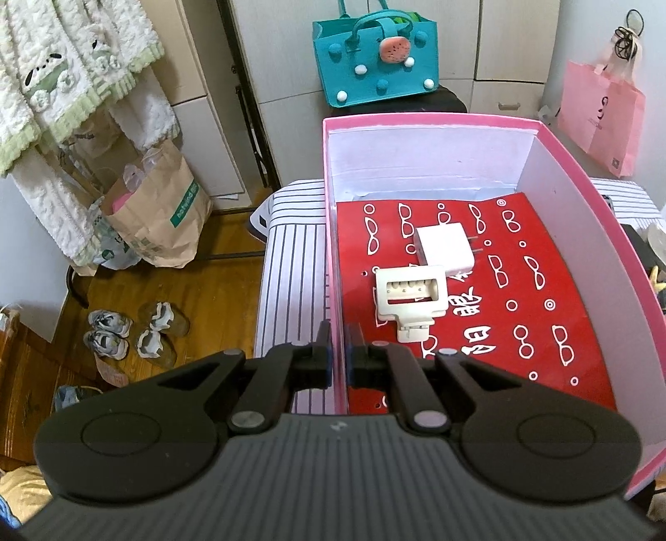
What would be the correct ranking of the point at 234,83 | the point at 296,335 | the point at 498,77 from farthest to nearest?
the point at 234,83 → the point at 498,77 → the point at 296,335

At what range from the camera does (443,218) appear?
278 millimetres

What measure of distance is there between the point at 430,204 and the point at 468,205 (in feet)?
0.13

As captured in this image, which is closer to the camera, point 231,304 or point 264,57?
point 264,57

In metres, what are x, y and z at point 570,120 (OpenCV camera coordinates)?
(0.759, -0.439, 0.717)

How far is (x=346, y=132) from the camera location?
24.3 cm

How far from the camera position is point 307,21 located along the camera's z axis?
2.145ft

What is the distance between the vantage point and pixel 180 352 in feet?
3.09

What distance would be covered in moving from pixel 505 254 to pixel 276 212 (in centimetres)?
23.6

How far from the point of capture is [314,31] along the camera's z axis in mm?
645

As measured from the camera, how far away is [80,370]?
2.276ft

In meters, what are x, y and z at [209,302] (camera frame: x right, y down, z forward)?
(-0.457, 0.164, 1.051)

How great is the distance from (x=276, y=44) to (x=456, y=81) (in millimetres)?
586

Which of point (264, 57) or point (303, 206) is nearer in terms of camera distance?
point (303, 206)

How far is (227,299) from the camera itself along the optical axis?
3.436 feet

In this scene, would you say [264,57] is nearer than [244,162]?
Yes

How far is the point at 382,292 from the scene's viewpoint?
0.21m

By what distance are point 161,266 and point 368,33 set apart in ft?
2.98

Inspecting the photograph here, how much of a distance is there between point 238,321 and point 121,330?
0.49 m

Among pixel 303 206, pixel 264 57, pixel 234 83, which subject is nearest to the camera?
pixel 303 206

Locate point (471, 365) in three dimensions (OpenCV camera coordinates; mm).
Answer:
(39, 31, 80)

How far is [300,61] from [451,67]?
18.77 inches

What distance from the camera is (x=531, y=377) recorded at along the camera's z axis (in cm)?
18.4
